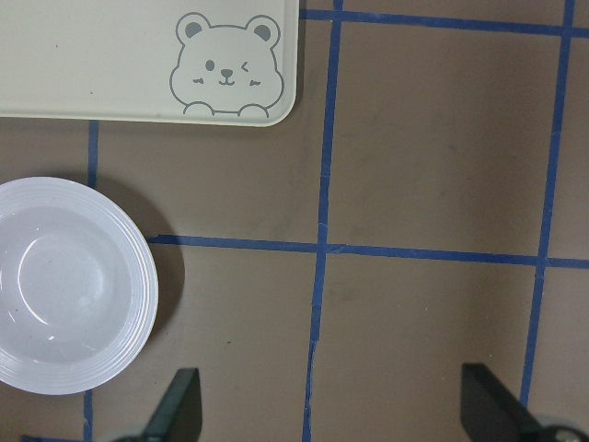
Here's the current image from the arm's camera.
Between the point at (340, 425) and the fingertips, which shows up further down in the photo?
the point at (340, 425)
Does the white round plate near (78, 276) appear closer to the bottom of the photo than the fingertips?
no
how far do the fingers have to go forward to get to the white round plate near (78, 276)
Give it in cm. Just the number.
29.0
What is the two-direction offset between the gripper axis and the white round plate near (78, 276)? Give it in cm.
24.4 left / 2.8 down
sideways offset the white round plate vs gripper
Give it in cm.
24.4 left
